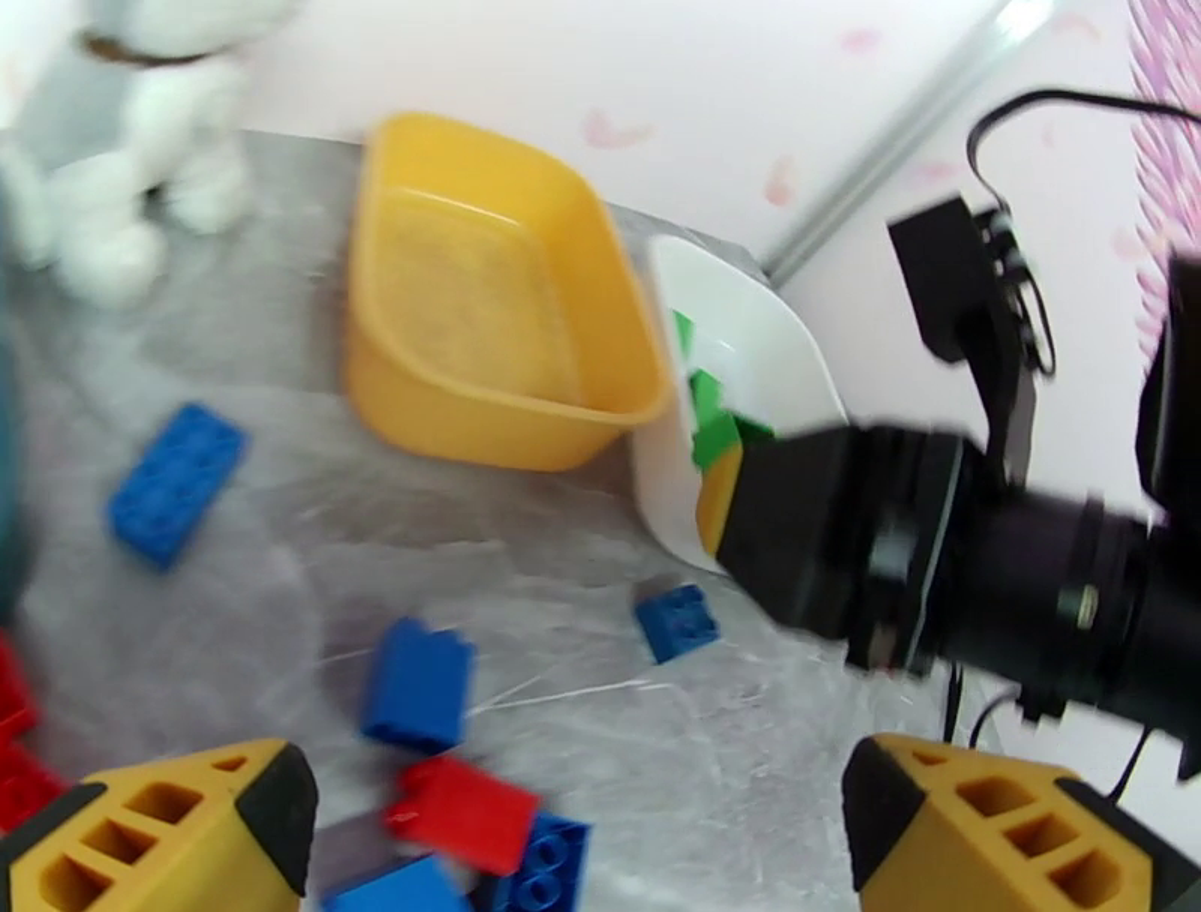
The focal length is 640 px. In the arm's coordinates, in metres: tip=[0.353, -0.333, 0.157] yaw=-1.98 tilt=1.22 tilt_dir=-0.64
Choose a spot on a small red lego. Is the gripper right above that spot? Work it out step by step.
Small red lego: pixel (457, 809)
Where the gripper would land: (371, 828)
Gap right in the image ≈ 0.021 m
Gap up in the image ≈ 0.009 m
Image right, in the arm's axes = (cos(yaw), sin(yaw)) = (cos(-1.98), sin(-1.98)) = (-0.398, -0.917)
Image up, in the arm's axes = (-sin(yaw), cos(yaw)) = (0.917, -0.398)
Move = gap right × image right + gap up × image up = 0.021 × (-0.398, -0.917) + 0.009 × (0.917, -0.398) = (0.000, -0.023) m
Target = tip + move = (0.353, -0.333) + (0.000, -0.023) = (0.353, -0.356) m
Distance to move = √(0.000² + (-0.023)²) = 0.023 m
Lined up (within 0.02 m)? 0.023 ≥ 0.02, so no
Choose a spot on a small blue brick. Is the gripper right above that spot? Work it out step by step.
Small blue brick: pixel (156, 510)
Where the gripper would land: (371, 828)
Gap right in the image ≈ -0.104 m
Gap up in the image ≈ 0.089 m
Image right, in the arm's axes = (cos(yaw), sin(yaw)) = (cos(-1.98), sin(-1.98)) = (-0.398, -0.917)
Image up, in the arm's axes = (-sin(yaw), cos(yaw)) = (0.917, -0.398)
Move = gap right × image right + gap up × image up = -0.104 × (-0.398, -0.917) + 0.089 × (0.917, -0.398) = (0.123, 0.060) m
Target = tip + move = (0.353, -0.333) + (0.123, 0.060) = (0.476, -0.273) m
Distance to move = √(0.123² + 0.060²) = 0.137 m
Lined up (within 0.02 m)? 0.137 ≥ 0.02, so no
